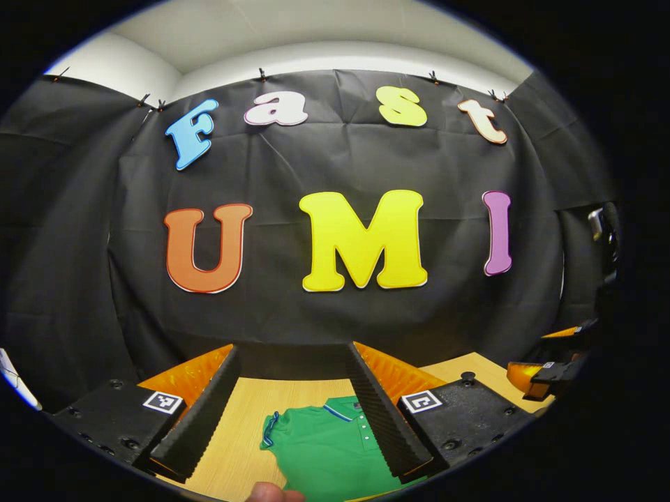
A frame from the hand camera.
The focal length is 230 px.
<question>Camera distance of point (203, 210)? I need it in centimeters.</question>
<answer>54.4 cm</answer>
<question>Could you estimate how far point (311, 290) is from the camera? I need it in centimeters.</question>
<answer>56.5 cm</answer>
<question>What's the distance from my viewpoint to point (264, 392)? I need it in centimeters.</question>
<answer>49.4 cm</answer>
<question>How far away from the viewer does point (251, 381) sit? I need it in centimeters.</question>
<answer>54.3 cm</answer>
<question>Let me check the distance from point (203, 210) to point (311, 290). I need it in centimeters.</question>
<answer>39.9 cm</answer>
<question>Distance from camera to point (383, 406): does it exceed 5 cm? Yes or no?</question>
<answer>Yes</answer>
